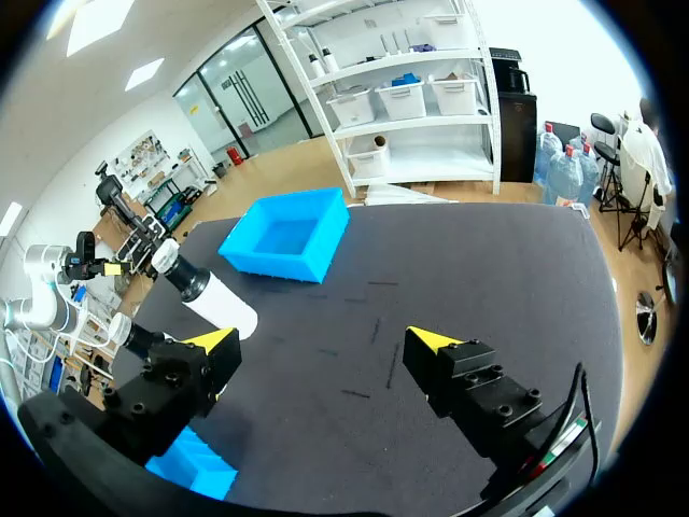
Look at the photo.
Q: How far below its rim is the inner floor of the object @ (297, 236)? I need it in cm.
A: 6.7
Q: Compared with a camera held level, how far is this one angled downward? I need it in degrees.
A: 46
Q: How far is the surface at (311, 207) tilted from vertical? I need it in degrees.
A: 7
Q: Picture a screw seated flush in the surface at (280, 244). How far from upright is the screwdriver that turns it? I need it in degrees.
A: 2
